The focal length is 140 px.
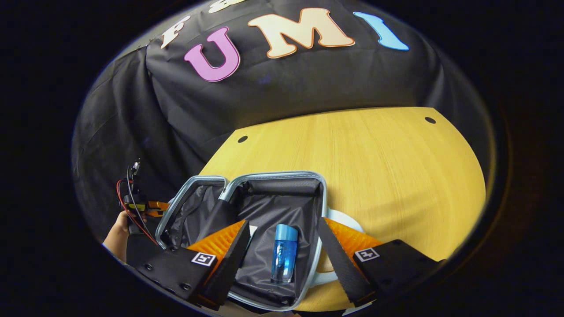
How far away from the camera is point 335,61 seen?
1.286 feet

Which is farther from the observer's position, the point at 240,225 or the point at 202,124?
the point at 202,124

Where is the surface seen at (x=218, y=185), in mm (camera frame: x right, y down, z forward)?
(-198, 82, 404)

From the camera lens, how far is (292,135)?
1.804 feet

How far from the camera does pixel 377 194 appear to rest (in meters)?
0.263

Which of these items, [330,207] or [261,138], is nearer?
[330,207]

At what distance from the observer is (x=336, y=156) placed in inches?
15.48

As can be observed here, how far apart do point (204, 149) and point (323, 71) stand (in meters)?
0.852

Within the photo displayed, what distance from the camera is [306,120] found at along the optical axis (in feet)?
1.968

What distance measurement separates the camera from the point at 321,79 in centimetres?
46.9

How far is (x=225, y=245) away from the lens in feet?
0.295

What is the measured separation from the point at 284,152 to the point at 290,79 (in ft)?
1.150

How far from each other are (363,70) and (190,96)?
33.85 inches

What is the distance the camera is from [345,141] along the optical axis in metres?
0.427

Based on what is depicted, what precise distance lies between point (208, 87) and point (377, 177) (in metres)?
0.800

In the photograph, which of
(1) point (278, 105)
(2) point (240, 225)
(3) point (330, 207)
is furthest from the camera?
(1) point (278, 105)

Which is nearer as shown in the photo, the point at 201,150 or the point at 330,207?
the point at 330,207

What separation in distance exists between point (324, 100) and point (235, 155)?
472 mm

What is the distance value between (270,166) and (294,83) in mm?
400

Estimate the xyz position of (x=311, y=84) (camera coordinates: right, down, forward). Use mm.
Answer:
(123, -369, 493)

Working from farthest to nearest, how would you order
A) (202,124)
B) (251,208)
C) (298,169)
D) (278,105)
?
(202,124) → (278,105) → (298,169) → (251,208)

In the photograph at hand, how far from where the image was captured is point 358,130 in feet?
1.468

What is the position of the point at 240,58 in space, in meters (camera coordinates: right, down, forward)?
(-0.173, -0.498, 0.421)
